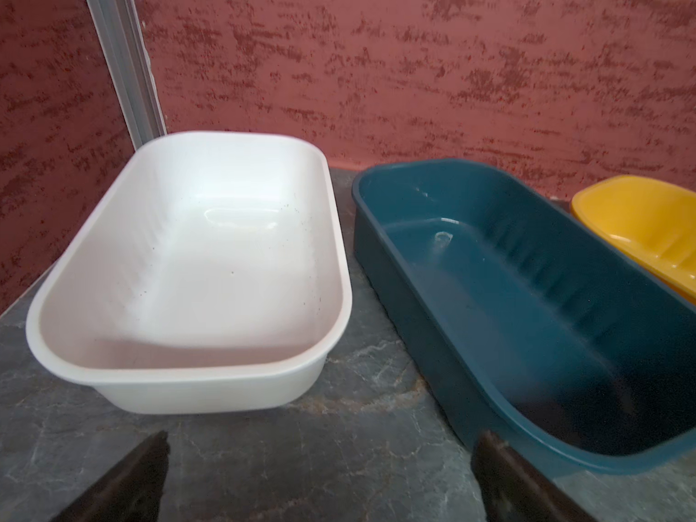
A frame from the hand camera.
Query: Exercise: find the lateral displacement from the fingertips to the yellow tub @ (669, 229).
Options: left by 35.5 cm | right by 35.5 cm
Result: right by 35.5 cm
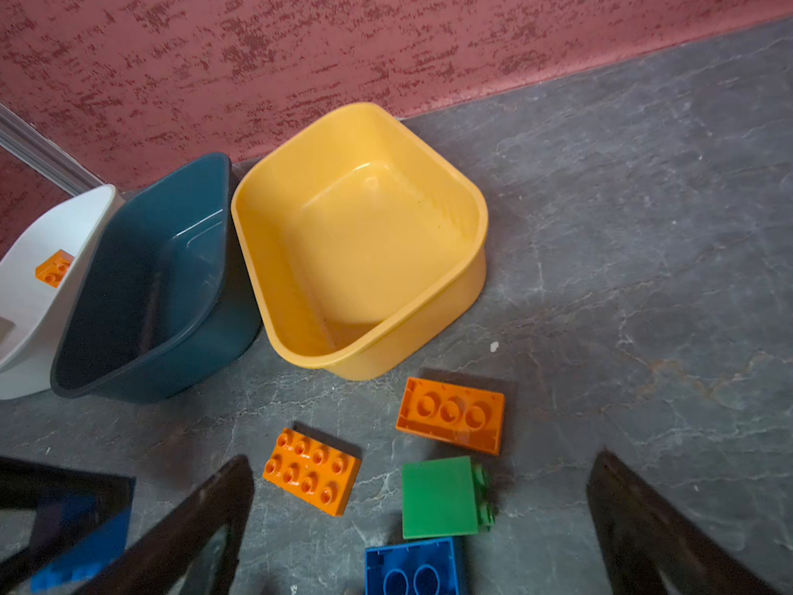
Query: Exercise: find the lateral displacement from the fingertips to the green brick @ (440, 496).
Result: Right by 1.4 cm.
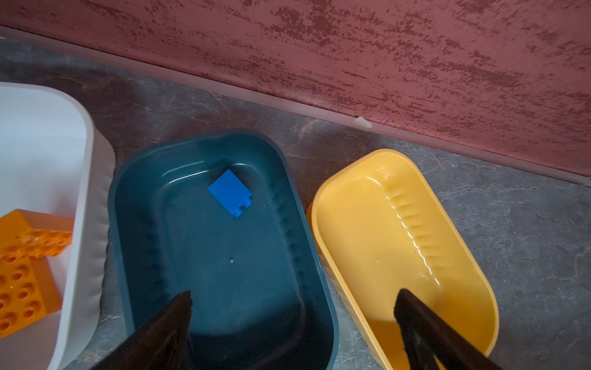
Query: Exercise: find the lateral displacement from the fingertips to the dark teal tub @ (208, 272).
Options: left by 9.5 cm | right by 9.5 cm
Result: left by 9.5 cm
